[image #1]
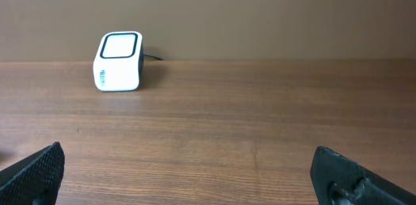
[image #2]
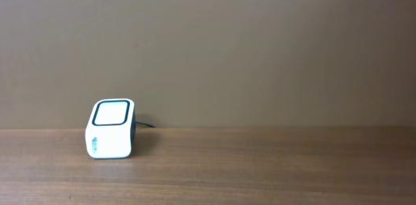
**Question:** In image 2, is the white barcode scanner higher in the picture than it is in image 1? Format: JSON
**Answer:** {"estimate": "no"}

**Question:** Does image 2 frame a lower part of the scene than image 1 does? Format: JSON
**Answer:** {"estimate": "no"}

